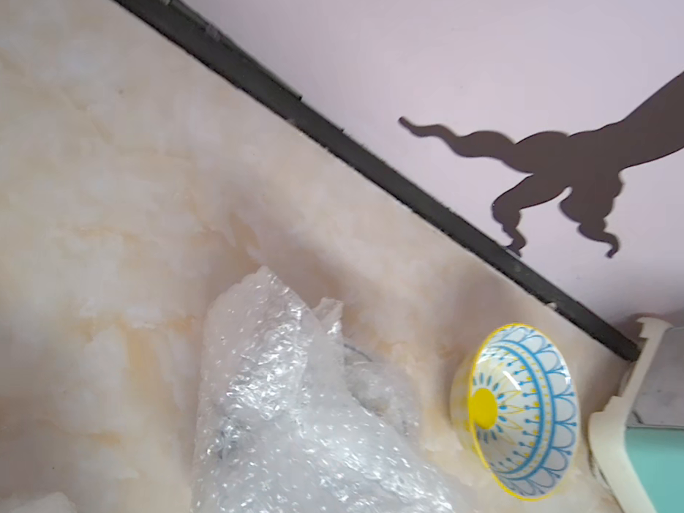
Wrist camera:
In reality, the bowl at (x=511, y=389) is 10.8 cm wide.
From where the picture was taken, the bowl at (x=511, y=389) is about 41.6 cm away.
